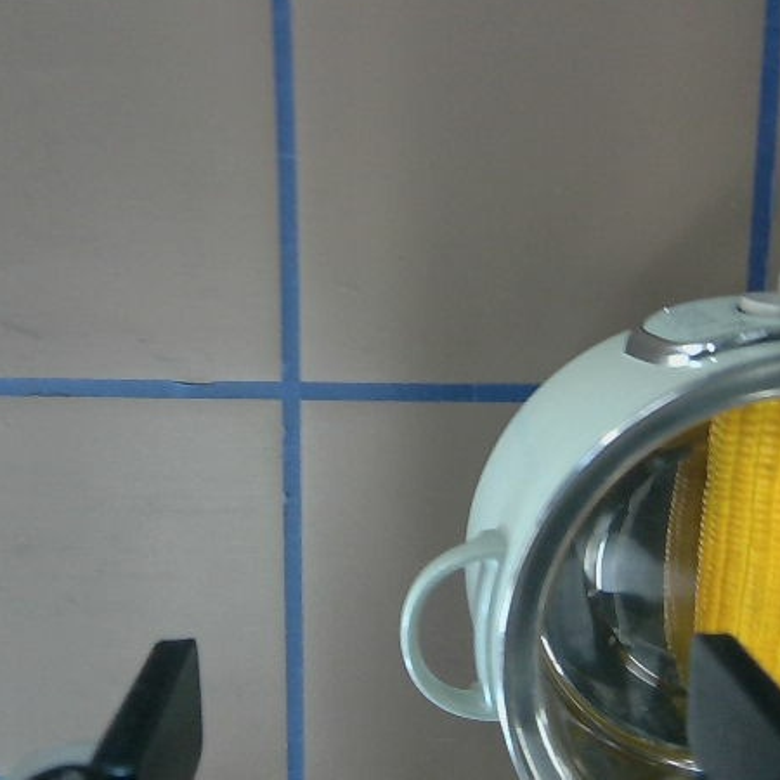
The pot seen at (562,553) lies ahead of the gripper tips, along the gripper axis, by 14.1 cm.
The corn seen at (773,449) lies ahead of the gripper tips, along the gripper axis, by 16.9 cm.
The pot lies to the gripper's right.
Compared with the fingertips, the corn seen at (773,449) sits off to the side by 15.1 cm to the right.
